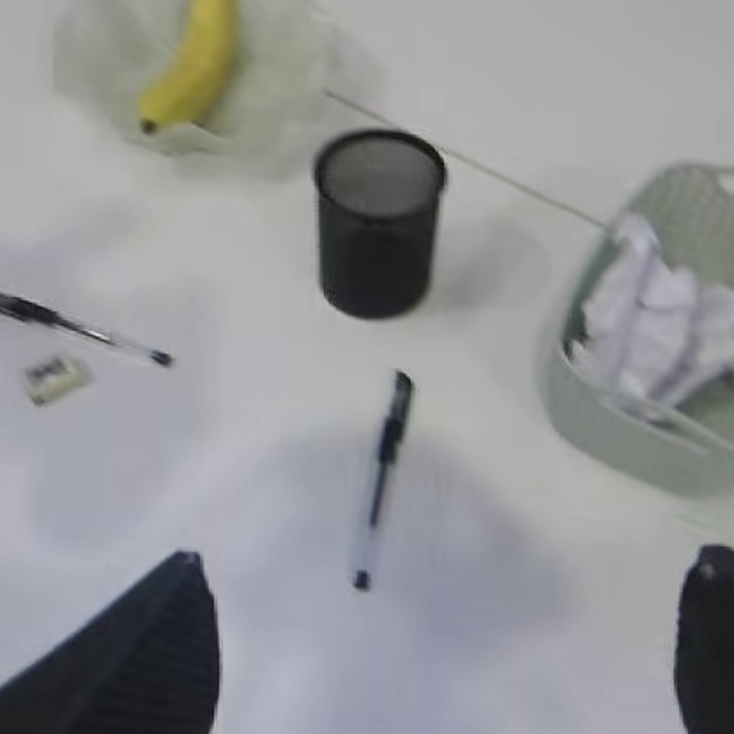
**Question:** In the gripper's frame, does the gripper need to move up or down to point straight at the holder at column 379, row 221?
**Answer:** down

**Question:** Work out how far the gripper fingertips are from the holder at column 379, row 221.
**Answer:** approx. 41.3 centimeters

